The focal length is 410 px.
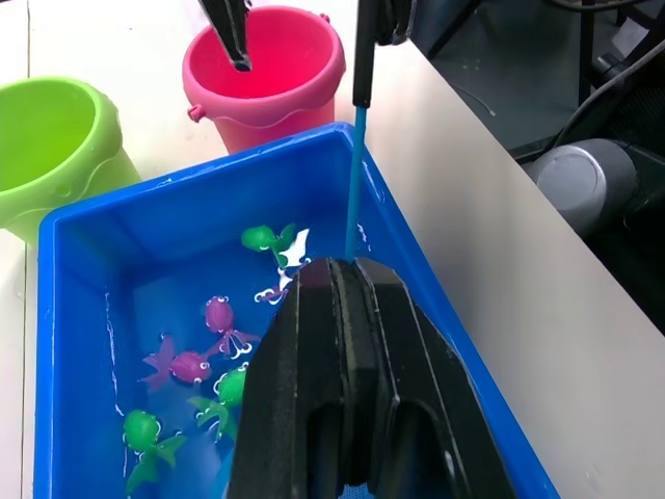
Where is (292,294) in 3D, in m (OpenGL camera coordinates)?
(-0.007, -0.008, -0.071)

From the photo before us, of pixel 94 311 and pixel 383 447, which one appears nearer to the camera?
pixel 383 447

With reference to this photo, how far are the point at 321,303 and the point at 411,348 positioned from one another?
0.055ft

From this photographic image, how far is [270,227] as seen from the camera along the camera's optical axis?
26.9 centimetres

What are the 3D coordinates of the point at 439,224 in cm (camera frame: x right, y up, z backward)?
(8.1, 1.7, -30.6)

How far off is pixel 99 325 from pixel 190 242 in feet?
0.23

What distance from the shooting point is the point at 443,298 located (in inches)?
7.11

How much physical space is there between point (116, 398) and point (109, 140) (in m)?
0.15

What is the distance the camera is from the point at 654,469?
205 mm

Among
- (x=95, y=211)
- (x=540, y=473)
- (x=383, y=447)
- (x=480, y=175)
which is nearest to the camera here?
(x=383, y=447)

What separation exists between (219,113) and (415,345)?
0.22 meters

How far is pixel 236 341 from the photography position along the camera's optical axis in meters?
0.24

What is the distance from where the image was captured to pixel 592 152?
15.98 inches

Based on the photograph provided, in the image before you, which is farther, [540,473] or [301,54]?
[301,54]

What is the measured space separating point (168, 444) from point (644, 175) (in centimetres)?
47.5

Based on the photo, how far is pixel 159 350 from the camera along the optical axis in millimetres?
240

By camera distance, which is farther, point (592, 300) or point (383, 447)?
point (592, 300)

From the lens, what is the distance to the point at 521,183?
315 millimetres

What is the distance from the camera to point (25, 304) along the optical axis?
0.27 meters

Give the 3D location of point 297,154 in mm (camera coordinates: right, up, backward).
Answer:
(-20, 55, -244)

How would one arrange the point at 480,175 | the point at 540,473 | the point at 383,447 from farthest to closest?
1. the point at 480,175
2. the point at 540,473
3. the point at 383,447

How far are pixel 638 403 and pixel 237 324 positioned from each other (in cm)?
23.2

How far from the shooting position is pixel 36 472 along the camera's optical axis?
157 millimetres
